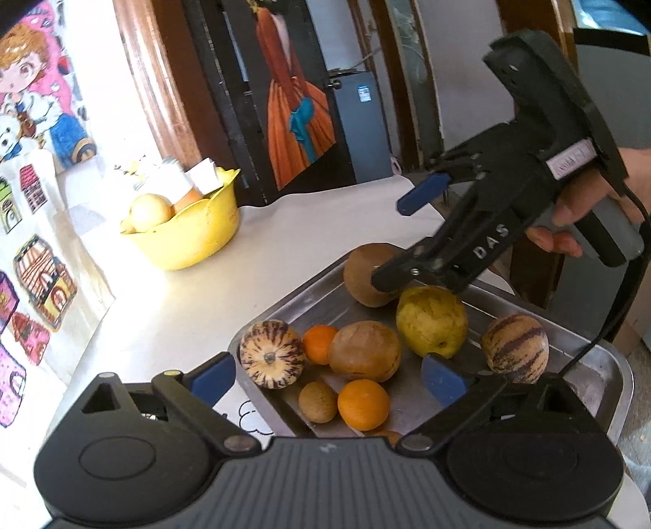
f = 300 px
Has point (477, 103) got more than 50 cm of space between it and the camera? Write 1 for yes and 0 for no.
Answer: 1
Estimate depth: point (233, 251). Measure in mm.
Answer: About 430 mm
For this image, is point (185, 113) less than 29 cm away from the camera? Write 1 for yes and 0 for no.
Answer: 0
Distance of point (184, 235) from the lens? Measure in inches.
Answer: About 14.5 in
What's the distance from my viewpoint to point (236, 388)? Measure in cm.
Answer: About 23.7 cm
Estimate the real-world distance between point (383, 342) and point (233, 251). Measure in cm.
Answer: About 30.8 cm
